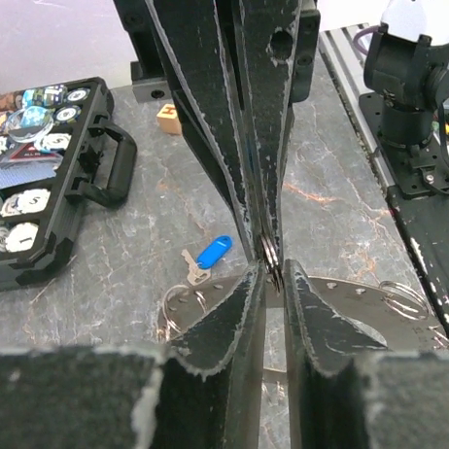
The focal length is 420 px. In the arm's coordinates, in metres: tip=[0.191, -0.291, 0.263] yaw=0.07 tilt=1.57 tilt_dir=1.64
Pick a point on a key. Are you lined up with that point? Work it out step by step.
Key: at (198, 274)
Spot straight below the gripper: (324, 433)
Gap right in the image ≈ -0.124 m
Gap up in the image ≈ 0.161 m
Image right, in the arm's axes = (cos(yaw), sin(yaw)) = (cos(0.07), sin(0.07)) = (0.998, 0.070)
Image up, in the arm's axes = (-sin(yaw), cos(yaw)) = (-0.070, 0.998)
Move = gap right * image right + gap up * image up = -0.124 * (0.998, 0.070) + 0.161 * (-0.070, 0.998) = (-0.135, 0.152) m
Goal = tip + move = (0.191, -0.291) + (-0.135, 0.152) = (0.056, -0.139) m
Distance to move = sqrt((-0.135)^2 + 0.152^2) = 0.203 m
Lined up (within 0.02 m)? 0.203 >= 0.02, so no
